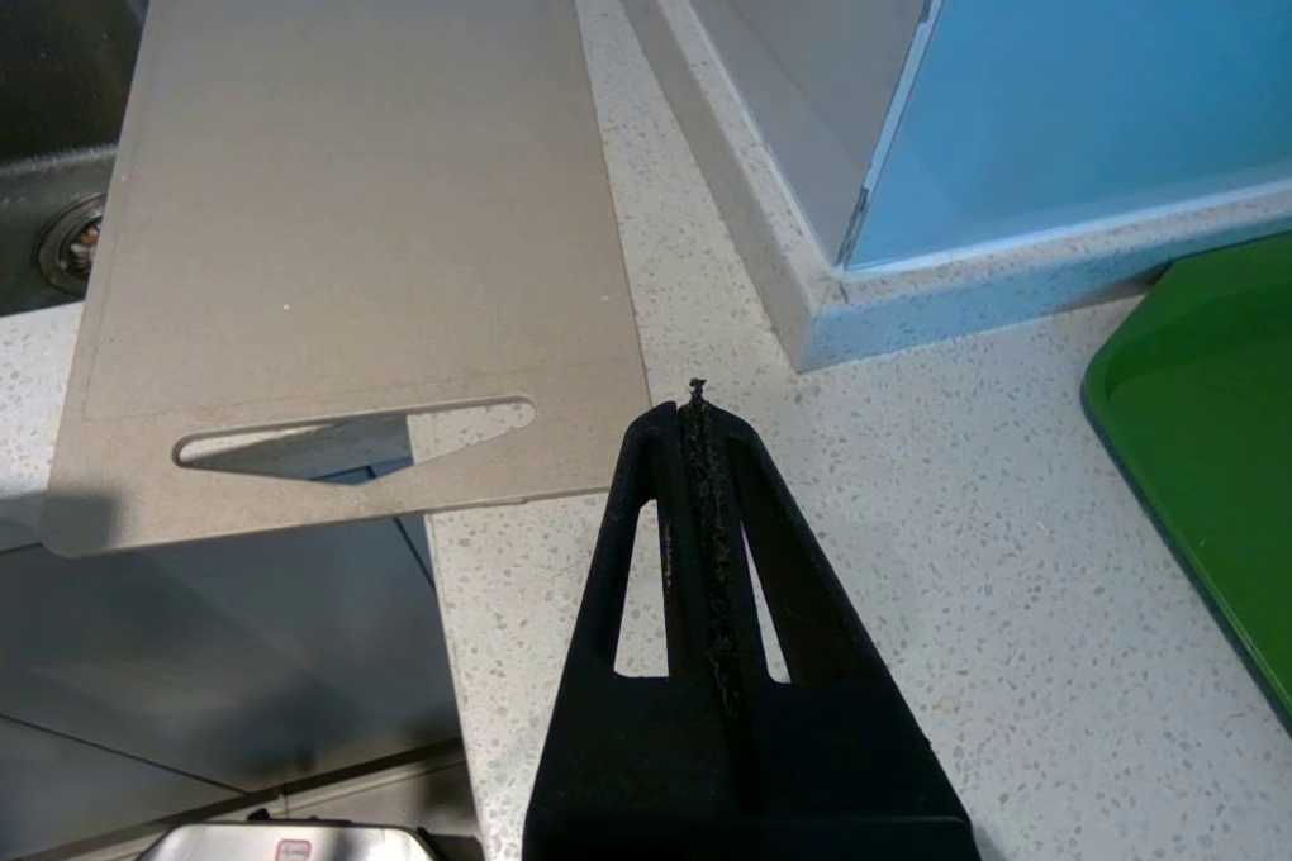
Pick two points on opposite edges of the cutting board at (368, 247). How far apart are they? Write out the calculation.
Actual span: about 25.6 cm
Opposite edges: (92, 281), (615, 218)
Span in pixels = sqrt((615 - 92)^2 + (281 - 218)^2) = 527 px
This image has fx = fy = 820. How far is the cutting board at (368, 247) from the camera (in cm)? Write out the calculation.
Distance from the camera = focal length * actual span / span in pixels = 820 * 25.6 / 527 = 39.8 cm
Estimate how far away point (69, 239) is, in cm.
67.5
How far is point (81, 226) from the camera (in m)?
0.683
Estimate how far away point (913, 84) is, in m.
0.255
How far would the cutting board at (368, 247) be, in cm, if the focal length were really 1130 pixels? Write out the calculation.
Distance from the camera = focal length * actual span / span in pixels = 1130 * 25.6 / 527 = 54.9 cm
